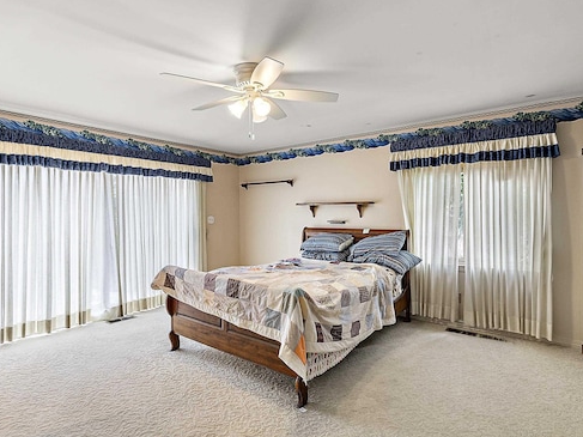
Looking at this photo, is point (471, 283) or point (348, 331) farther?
point (471, 283)

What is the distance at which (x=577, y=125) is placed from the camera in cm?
337

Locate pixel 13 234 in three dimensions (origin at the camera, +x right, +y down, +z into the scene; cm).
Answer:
(-308, 18, 413)

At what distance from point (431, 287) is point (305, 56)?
318 cm

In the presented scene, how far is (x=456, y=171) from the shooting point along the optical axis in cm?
409

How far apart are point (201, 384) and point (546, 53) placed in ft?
12.2

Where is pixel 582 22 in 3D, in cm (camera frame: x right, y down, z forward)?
(176, -119, 199)

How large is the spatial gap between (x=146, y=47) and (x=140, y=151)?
9.75ft

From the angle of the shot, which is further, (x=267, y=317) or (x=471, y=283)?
(x=471, y=283)

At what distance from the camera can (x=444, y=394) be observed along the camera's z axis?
2.62m

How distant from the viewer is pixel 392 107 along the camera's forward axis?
3.73 metres

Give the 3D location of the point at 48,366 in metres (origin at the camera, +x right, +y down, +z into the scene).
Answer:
(-2.25, 1.39, 3.42)

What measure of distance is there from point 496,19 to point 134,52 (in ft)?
7.79

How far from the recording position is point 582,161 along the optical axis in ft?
10.9

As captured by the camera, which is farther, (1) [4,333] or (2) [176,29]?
(1) [4,333]

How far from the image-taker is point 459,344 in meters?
3.59

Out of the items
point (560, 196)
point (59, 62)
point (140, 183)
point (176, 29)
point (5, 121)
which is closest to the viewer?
point (176, 29)

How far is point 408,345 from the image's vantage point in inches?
142

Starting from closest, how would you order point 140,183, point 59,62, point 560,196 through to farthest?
1. point 59,62
2. point 560,196
3. point 140,183

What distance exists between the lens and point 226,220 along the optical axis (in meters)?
6.52

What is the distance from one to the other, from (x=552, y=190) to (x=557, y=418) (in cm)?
228

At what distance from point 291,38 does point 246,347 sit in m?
2.43

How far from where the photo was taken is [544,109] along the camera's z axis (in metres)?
3.53
